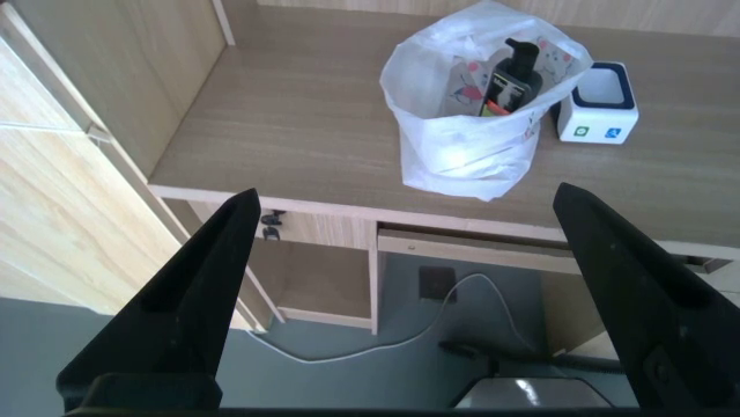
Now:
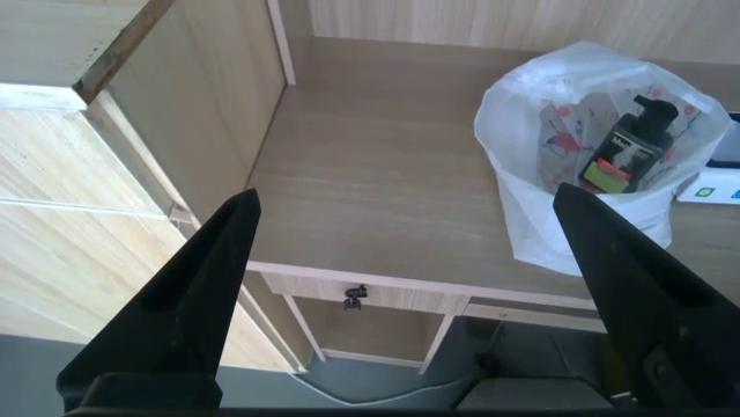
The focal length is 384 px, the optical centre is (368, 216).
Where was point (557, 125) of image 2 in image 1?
[467, 79]
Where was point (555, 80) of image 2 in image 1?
[464, 37]
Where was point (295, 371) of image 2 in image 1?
[253, 329]
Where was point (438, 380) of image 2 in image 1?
[392, 339]
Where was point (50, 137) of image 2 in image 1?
out of view
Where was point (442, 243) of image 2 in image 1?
[344, 173]
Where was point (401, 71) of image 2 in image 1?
[333, 34]
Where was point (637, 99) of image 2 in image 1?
[508, 41]
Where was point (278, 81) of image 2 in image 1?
[217, 41]
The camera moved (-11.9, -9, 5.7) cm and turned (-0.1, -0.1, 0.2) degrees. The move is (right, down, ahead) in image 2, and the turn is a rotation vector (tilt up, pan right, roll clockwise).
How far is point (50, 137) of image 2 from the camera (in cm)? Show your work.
In image 1: out of view, so can't triangulate
Estimated depth ≈ 27.4 cm
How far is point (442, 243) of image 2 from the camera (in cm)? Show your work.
In image 1: (344, 173)
Lens distortion: small
Corrected for the turn = (344, 173) rotated by (0.1, 0.1, -0.2) degrees = (345, 172)
Shift in x = 345 - 442 = -97 px
Pixels from centre = 345 - 368 = -23 px
Depth = (focal length * move right - pixels from centre * move ahead) / shift = (384 * (-11.9) - (-23) * 5.7) / (-97) = (-4569.6 - (-131.1)) / (-97) = -4438.5 / (-97) = 45.8 cm
